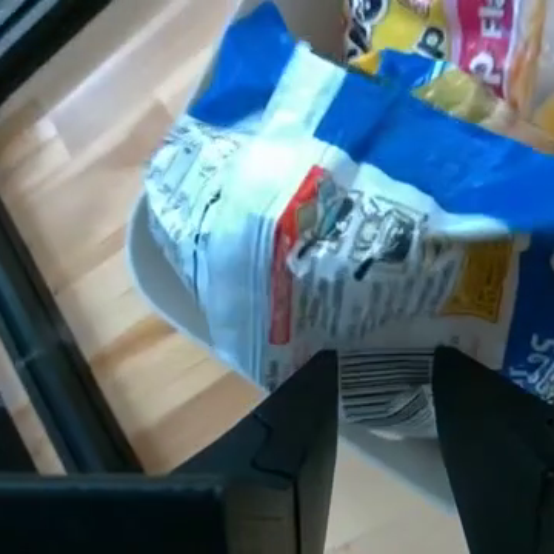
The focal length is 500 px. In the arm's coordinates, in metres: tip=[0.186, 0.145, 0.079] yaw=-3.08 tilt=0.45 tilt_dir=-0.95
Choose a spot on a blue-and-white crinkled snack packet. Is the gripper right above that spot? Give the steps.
Blue-and-white crinkled snack packet: at (399, 231)
Where the gripper would land: (385, 368)
Error right in the image ≈ 0.008 m
Error up in the image ≈ 0.026 m
Image right, in the arm's axes = (cos(yaw), sin(yaw)) = (cos(-3.08), sin(-3.08)) = (-0.998, -0.062)
Image up, in the arm's axes = (-sin(yaw), cos(yaw)) = (0.062, -0.998)
Move = error right × image right + error up × image up = 0.008 × (-0.998, -0.062) + 0.026 × (0.062, -0.998) = (-0.006, -0.026) m
Target = tip + move = (0.186, 0.145) + (-0.006, -0.026) = (0.180, 0.119) m
Length of the move = √((-0.006)² + (-0.026)²) = 0.027 m
Lined up (within 0.02 m)? 0.027 ≥ 0.02, so no
